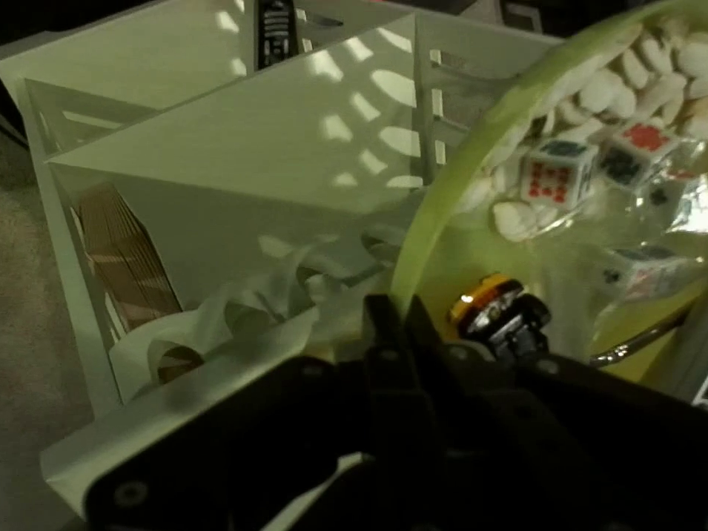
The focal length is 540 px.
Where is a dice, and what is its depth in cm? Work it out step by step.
Location: (557, 162)
Endpoints: (552, 205), (563, 140)
Size in pixels = √((563 − 552)² + (205 − 140)²) = 66 px
Actual size ≈ 2.0 cm
Depth = focal length × actual size ÷ size in pixels = 540 × 2.0 ÷ 66 = 16.4 cm
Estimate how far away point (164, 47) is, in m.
0.744
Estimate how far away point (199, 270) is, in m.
0.553
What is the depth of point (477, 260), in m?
0.177
